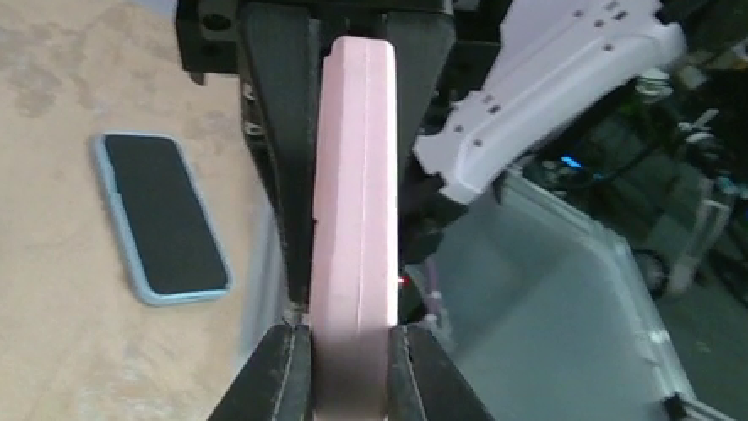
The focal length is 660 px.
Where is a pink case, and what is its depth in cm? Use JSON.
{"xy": [355, 262], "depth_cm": 9.6}
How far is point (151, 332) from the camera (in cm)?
43.9
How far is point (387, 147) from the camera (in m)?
0.109
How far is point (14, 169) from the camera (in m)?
0.459
